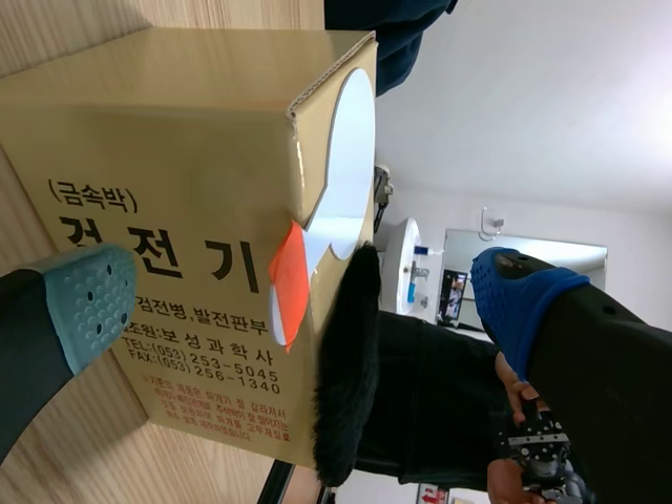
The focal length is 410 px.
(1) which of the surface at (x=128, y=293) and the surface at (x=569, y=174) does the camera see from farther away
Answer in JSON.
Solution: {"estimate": "surface at (x=569, y=174)"}
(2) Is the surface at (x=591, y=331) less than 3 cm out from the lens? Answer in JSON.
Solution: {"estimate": false}
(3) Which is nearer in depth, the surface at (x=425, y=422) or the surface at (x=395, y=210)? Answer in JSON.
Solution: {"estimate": "surface at (x=425, y=422)"}
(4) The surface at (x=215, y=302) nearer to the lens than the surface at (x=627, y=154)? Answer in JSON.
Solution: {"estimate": true}
